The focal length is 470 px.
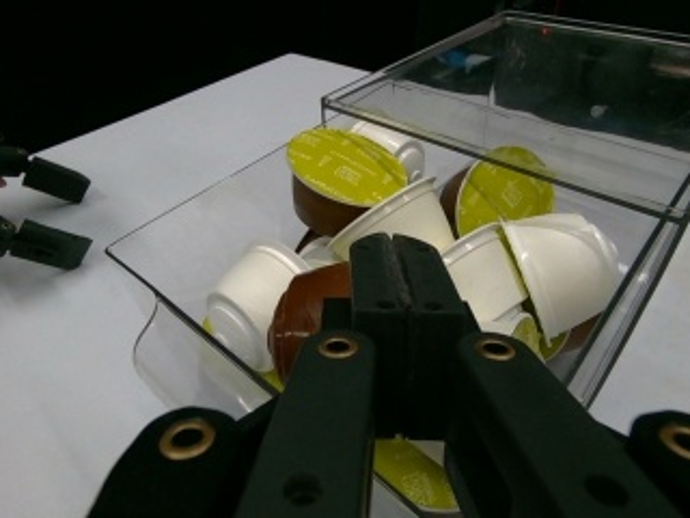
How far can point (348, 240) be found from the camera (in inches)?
6.96

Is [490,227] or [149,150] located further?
[149,150]

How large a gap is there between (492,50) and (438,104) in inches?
4.63

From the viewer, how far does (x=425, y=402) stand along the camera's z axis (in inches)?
3.25

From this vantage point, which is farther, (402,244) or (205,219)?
(205,219)

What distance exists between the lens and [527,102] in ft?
1.094

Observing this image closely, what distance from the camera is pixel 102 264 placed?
311mm

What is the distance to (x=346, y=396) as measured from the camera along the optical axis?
0.205 feet

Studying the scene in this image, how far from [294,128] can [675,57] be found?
0.305 meters

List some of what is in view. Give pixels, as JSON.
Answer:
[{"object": "brown capsule", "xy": [311, 309]}]

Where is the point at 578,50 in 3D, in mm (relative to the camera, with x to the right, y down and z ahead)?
(148, -132, 293)

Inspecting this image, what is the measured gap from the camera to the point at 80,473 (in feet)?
0.670

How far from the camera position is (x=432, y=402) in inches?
3.25

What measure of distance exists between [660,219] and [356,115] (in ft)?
0.403

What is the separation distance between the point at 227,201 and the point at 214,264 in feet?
0.087

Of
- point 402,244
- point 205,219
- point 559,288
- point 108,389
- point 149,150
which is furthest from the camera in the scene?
point 149,150

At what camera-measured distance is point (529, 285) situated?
0.509 ft

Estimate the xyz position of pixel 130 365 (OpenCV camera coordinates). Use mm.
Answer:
(-113, 56, 247)
